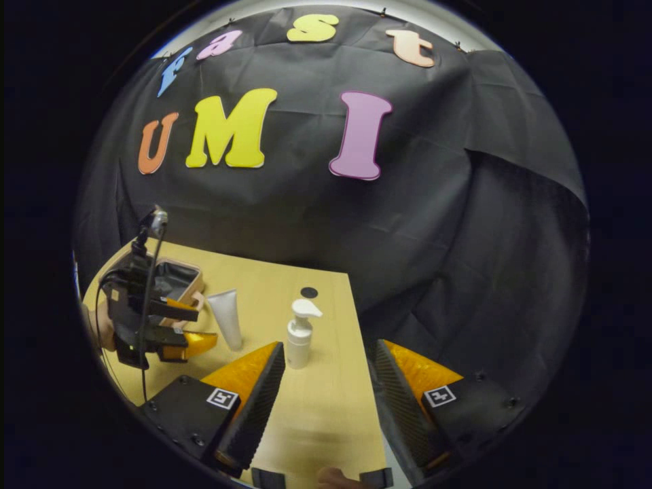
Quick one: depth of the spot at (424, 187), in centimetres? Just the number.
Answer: 74.0
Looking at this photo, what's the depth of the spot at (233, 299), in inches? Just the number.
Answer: 14.8
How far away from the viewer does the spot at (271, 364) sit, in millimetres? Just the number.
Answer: 105
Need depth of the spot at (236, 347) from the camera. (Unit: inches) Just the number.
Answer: 16.4
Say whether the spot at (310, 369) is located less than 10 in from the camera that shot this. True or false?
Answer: false
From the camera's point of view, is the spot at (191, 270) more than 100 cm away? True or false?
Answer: false
